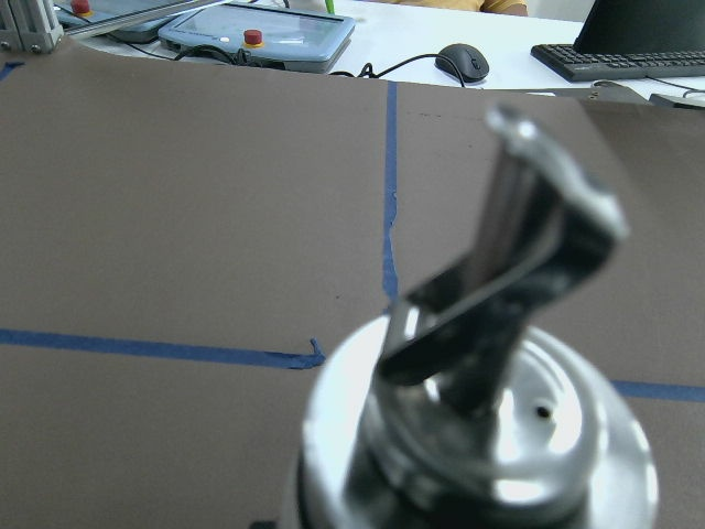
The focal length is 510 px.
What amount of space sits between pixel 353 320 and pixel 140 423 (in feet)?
0.42

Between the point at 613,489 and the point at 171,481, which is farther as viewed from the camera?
the point at 171,481

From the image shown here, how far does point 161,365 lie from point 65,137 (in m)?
0.27

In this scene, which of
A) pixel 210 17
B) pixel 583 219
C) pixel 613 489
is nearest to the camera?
pixel 583 219

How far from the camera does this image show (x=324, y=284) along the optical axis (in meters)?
0.33

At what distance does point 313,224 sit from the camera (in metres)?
0.38

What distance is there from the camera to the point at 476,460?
0.438ft

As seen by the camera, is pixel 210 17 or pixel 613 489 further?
pixel 210 17

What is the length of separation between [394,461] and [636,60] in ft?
3.42

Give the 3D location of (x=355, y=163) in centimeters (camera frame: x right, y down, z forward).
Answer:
(0.1, -8.7, 44.6)

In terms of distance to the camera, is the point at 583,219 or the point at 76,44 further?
the point at 76,44

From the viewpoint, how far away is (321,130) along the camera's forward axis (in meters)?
0.48

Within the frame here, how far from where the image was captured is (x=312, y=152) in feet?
1.49

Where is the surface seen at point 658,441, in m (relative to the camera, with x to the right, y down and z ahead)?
(0.159, 0.093, 0.265)

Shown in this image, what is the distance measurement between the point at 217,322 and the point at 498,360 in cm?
20.4

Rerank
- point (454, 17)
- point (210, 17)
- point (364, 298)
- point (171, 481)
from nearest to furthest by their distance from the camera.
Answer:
1. point (171, 481)
2. point (364, 298)
3. point (210, 17)
4. point (454, 17)

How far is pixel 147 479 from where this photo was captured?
9.03 inches

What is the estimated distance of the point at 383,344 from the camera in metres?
0.14

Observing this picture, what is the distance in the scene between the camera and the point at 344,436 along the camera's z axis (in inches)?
5.86

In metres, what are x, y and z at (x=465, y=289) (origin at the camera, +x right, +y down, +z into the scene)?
(0.029, 0.007, 0.134)

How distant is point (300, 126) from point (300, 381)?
0.951ft

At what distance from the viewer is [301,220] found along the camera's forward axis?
1.246ft
